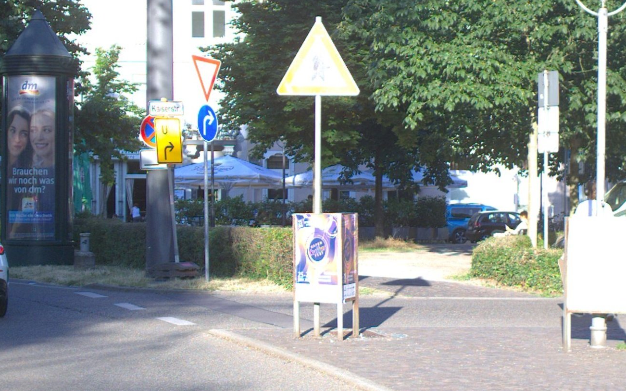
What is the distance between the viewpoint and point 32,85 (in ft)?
113

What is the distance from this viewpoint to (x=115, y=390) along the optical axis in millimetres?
13468

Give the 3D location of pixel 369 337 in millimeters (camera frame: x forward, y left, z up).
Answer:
(16916, -574, -1458)

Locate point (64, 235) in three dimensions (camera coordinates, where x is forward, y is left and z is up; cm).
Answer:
(3439, 519, -83)

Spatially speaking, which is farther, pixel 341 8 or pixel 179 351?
pixel 341 8

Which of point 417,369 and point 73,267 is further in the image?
point 73,267

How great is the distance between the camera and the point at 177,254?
2760 centimetres

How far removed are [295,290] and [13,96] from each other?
45.7 ft

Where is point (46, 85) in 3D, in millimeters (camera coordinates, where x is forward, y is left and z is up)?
(34321, 5534, 2270)

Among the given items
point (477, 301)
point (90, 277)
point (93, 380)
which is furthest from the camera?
point (90, 277)

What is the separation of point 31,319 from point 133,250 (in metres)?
11.7

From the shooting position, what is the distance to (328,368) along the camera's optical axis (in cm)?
1451

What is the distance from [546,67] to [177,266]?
8593 mm

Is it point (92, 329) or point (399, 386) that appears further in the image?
point (92, 329)

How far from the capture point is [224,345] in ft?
56.9

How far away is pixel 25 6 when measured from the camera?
120ft

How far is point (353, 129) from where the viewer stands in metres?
41.7

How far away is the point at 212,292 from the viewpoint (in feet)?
84.0

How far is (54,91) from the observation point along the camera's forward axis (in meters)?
34.4

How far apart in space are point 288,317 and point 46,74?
14.6m

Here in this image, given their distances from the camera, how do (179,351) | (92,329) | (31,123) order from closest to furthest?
(179,351) < (92,329) < (31,123)

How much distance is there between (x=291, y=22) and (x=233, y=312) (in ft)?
65.0

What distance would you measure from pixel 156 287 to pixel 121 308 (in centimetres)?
304
